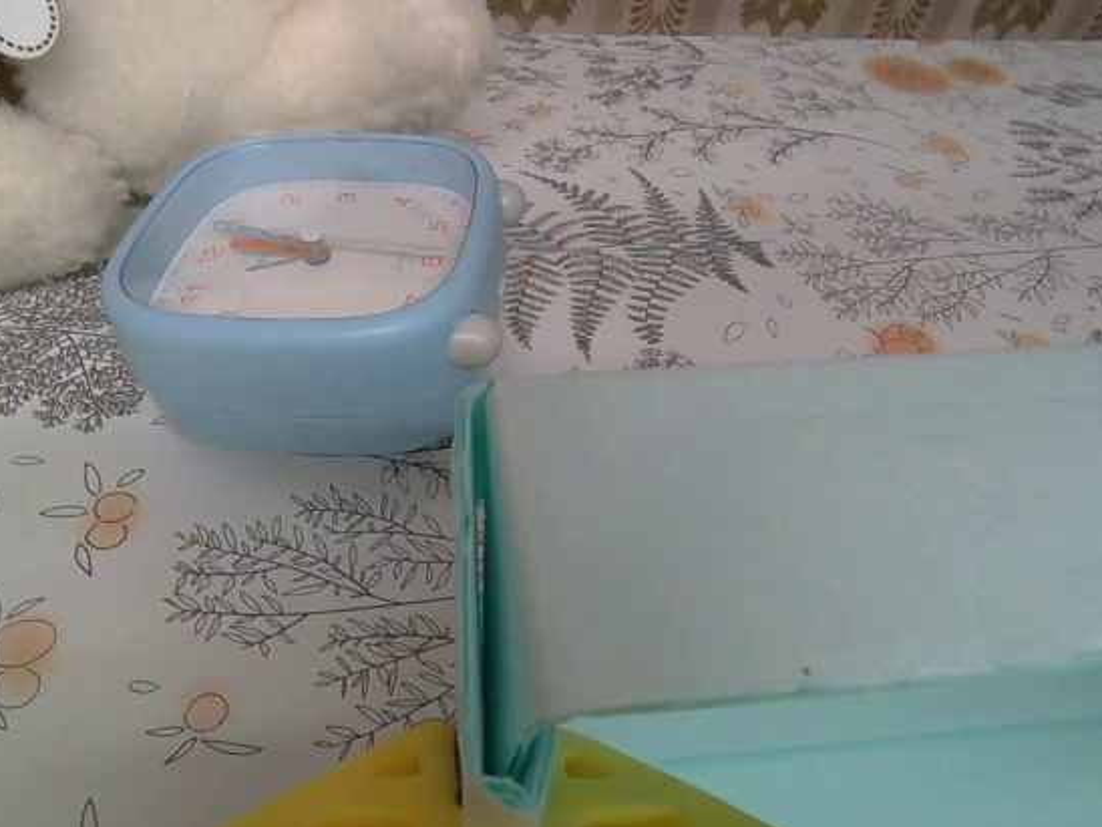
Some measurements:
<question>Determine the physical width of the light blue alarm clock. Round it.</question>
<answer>To grasp the light blue alarm clock, the gripper must open about 9 centimetres.</answer>
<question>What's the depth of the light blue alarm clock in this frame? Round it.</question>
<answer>Relative to the camera, the light blue alarm clock sits at a depth of 19 centimetres.</answer>
